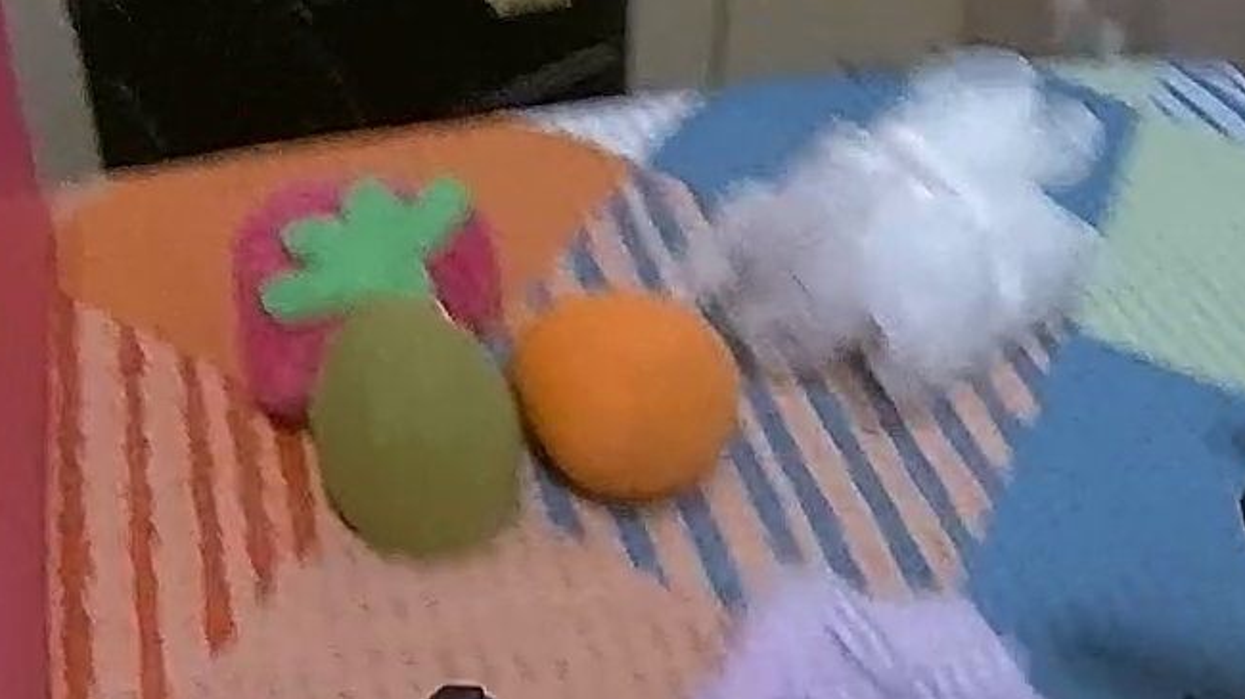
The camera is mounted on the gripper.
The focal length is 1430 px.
**Question:** Is the gripper opening of 20 mm wide enough to fit around the green ball at pixel (x=414, y=412)? Reply YES or NO.
**Answer:** NO

**Question:** camera fixed. does the green ball at pixel (x=414, y=412) move left or right to get centred horizontally?
**Answer:** Right

